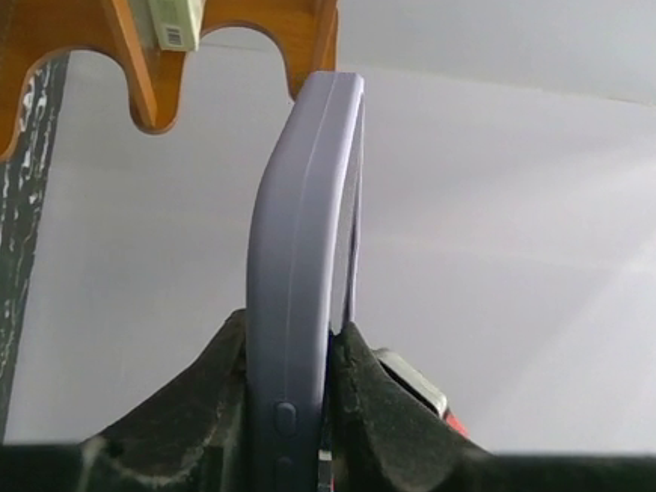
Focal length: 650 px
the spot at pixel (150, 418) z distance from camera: 8.7 cm.
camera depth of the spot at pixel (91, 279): 78.2 cm.
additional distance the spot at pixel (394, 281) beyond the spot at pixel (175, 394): 72.9 cm.
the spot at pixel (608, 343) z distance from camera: 83.3 cm.
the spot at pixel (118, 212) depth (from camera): 80.5 cm.
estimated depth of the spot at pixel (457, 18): 78.2 cm.
